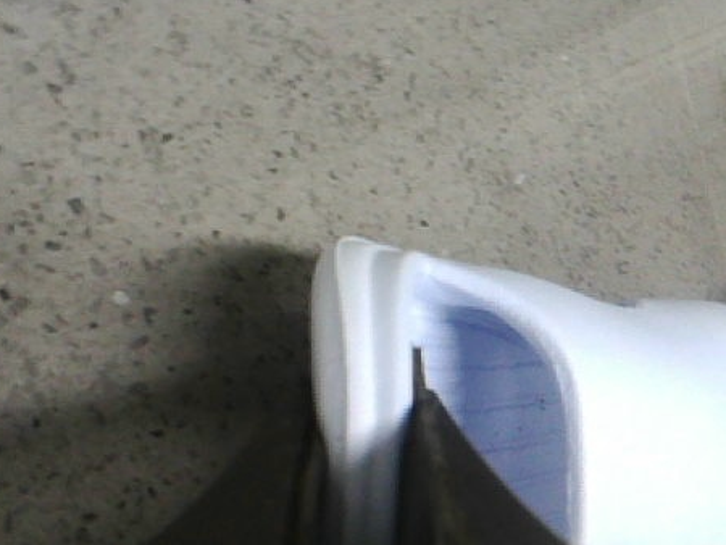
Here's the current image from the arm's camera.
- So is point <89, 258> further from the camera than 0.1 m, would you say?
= yes
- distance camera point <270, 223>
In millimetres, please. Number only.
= 174
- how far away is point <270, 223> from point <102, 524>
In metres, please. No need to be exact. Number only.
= 0.07
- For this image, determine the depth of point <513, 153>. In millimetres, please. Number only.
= 252
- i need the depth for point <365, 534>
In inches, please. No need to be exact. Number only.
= 4
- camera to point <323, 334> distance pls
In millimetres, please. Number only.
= 125
